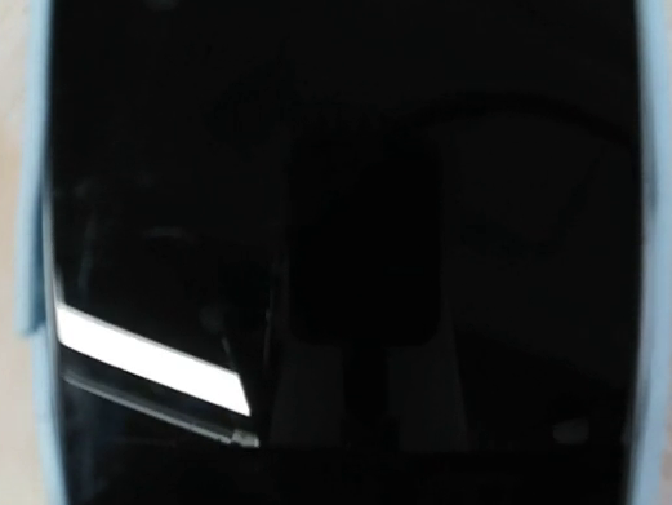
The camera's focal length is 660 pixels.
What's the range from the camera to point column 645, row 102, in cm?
20.1 cm from the camera.
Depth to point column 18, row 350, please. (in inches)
It's roughly 6.7 in from the lens.
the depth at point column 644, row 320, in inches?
Its depth is about 7.0 in.
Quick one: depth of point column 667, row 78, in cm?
Its depth is about 20.5 cm.
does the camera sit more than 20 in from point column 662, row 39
nope
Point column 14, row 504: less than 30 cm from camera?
yep
